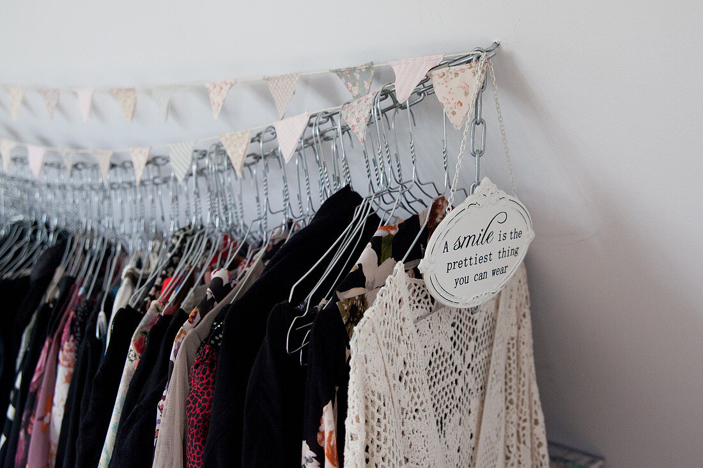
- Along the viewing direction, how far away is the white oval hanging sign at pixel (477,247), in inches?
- 29.8 in
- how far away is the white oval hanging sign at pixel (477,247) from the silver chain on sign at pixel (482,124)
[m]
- 0.174 m
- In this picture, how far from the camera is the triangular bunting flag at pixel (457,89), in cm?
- 80.1 cm
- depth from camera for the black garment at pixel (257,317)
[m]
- 0.858 m
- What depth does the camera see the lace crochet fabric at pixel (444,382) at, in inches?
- 33.9 in
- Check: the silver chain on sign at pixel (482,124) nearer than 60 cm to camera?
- No
